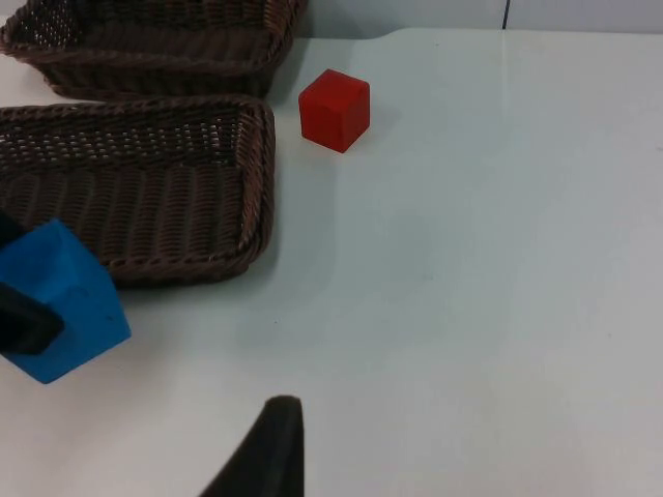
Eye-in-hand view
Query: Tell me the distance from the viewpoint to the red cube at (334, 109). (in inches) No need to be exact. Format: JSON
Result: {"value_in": 22}
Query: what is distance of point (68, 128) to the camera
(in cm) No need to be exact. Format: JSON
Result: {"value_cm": 56}
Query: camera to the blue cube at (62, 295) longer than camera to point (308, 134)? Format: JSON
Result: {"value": false}
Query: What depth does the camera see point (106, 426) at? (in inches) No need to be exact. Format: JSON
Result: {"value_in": 17}
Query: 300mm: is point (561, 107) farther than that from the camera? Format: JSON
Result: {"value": true}
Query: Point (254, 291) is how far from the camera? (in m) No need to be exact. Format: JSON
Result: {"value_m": 0.49}
